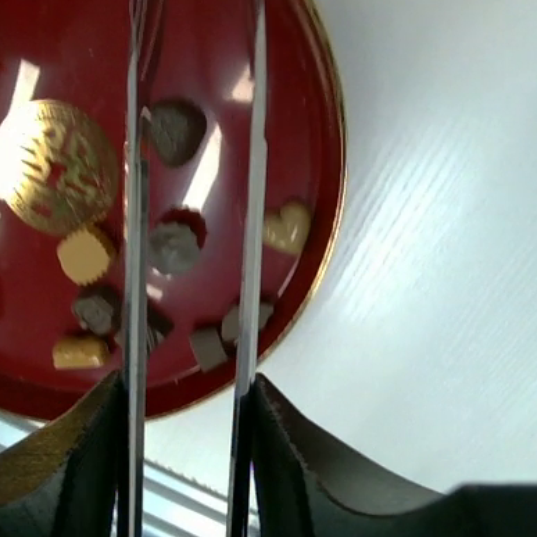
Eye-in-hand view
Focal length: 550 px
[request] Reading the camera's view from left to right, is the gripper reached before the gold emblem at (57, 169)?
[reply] no
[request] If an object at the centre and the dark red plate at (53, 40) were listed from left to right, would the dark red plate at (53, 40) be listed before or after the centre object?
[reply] before
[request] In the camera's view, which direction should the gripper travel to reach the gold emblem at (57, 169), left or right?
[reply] left
